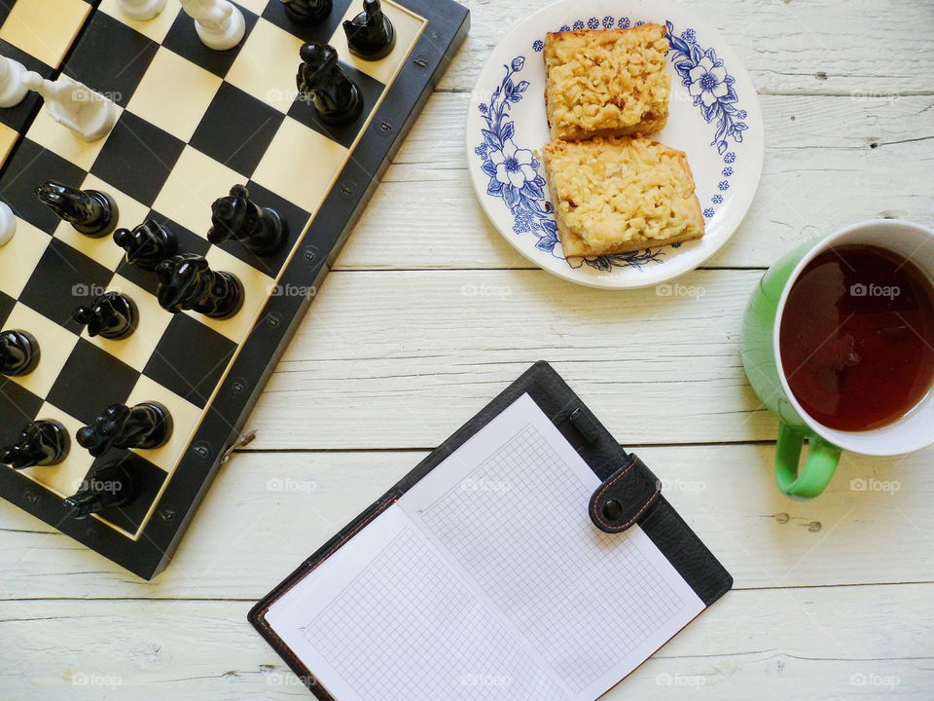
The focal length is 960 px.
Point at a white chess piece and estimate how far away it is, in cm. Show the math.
Pixel: (75, 105)
Edges: (23, 73), (112, 128)
Size in the image = sqrt((112 - 23)^2 + (128 - 73)^2) = 105 px
Real size: about 5.1 cm
Distance = focal length * real size / size in the image = 960 * 5.1 / 105 = 46.6 cm
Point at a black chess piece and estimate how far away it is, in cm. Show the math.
Pixel: (127, 428)
Edges: (78, 438), (171, 420)
Size in the image = sqrt((171 - 78)^2 + (438 - 420)^2) = 95 px
Real size: about 4.5 cm
Distance = focal length * real size / size in the image = 960 * 4.5 / 95 = 45.5 cm
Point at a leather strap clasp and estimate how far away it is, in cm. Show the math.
Pixel: (624, 497)
Edges: (597, 527), (648, 468)
Size in the image = sqrt((648 - 597)^2 + (527 - 468)^2) = 78 px
Real size: about 3.9 cm
Distance = focal length * real size / size in the image = 960 * 3.9 / 78 = 48.0 cm
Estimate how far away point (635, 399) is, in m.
0.504
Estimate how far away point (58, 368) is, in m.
0.484
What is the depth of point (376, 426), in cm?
50.3
